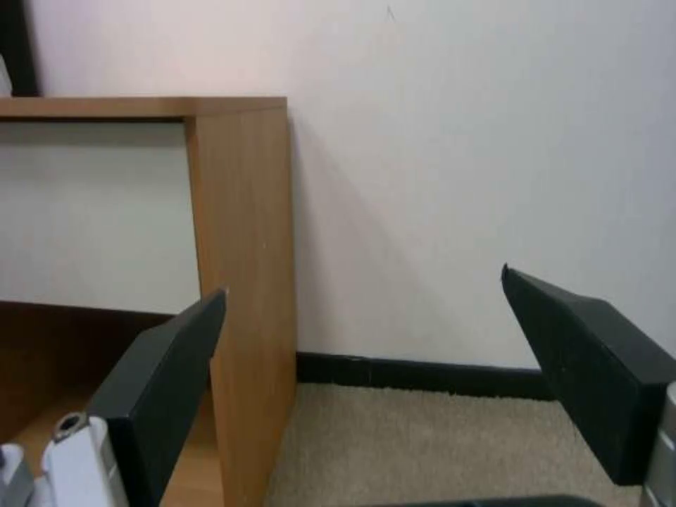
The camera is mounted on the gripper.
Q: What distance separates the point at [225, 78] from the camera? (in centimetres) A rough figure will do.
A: Estimated at 60 centimetres.
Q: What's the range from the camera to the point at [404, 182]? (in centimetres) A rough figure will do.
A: 61 centimetres or so.
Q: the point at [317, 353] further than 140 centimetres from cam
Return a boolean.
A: false
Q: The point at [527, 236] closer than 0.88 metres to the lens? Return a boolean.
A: true
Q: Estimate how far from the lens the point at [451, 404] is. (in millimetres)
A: It's about 662 millimetres away.
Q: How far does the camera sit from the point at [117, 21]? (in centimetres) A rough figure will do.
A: Roughly 60 centimetres.
